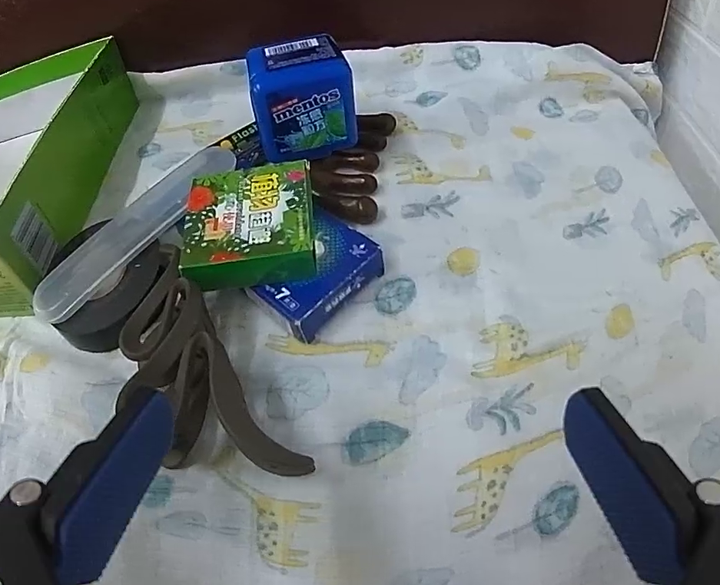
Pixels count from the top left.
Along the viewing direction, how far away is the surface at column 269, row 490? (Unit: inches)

About 6.7 in.

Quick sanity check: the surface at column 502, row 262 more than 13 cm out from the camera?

yes

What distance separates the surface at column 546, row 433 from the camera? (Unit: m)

Roughly 0.177 m from the viewpoint.

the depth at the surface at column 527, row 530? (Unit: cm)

About 15.4 cm.

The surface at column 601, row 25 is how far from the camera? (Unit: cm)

Depth: 29.0 cm.

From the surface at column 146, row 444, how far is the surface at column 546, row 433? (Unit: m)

Roughly 0.151 m.

